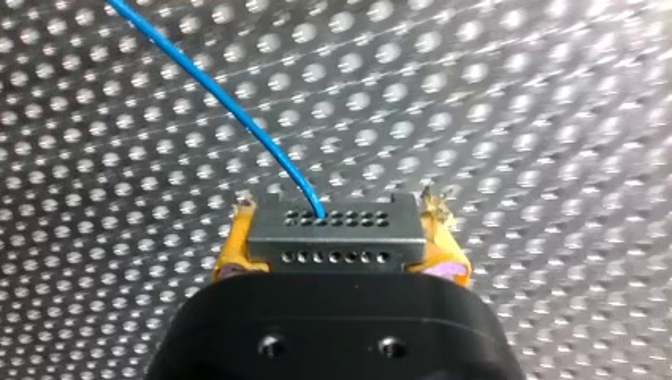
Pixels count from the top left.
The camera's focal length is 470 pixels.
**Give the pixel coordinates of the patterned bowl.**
no patterned bowl in this image

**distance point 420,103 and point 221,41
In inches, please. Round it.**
4

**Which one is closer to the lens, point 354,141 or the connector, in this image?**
connector

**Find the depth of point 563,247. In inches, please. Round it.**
10

